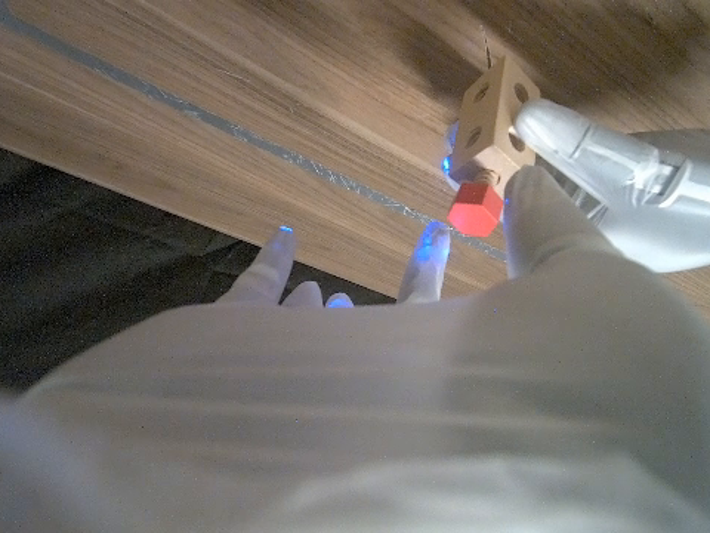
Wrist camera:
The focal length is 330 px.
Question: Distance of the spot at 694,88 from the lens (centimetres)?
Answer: about 22.9 cm

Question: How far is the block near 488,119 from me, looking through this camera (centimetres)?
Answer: about 16.7 cm

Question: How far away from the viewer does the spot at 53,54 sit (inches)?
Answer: about 13.4 in

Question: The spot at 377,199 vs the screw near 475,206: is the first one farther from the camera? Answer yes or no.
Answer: yes

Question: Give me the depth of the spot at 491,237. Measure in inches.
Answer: about 17.0 in

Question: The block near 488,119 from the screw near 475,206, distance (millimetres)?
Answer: about 44 mm

